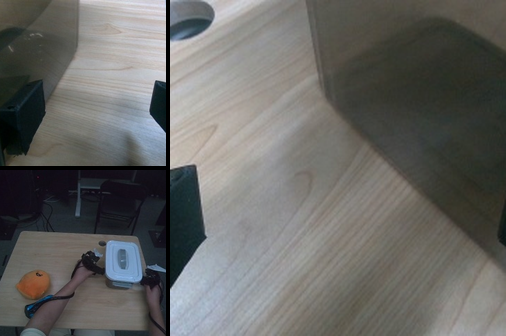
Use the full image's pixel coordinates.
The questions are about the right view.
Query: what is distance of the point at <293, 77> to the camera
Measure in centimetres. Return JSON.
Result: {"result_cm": 20.2}
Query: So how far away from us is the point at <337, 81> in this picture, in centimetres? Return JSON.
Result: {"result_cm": 16.6}
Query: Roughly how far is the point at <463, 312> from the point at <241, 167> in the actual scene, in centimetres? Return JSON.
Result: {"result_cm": 13.2}
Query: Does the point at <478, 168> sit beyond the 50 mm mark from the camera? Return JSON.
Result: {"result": true}
